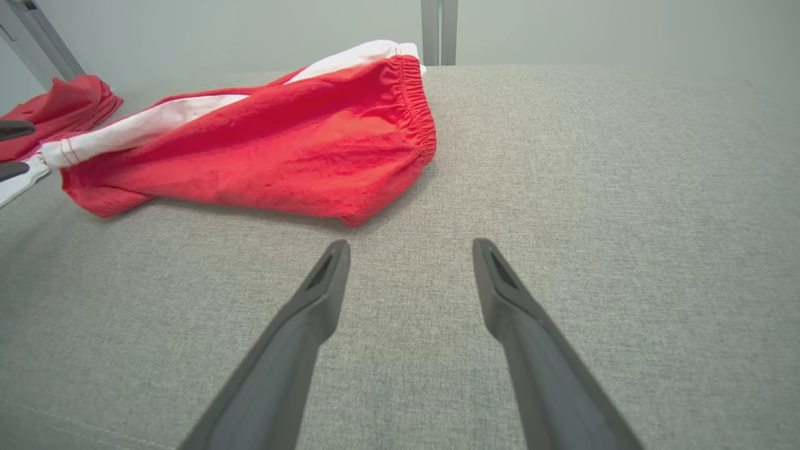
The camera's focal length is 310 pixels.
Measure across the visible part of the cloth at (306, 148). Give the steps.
Physical size ≈ 27.7 cm
Endpoints: (87, 209), (430, 115)
Size in the image = √((430 − 87)² + (209 − 115)²) = 356 px
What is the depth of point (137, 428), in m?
0.165
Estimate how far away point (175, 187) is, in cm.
23.1
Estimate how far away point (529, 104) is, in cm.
31.4
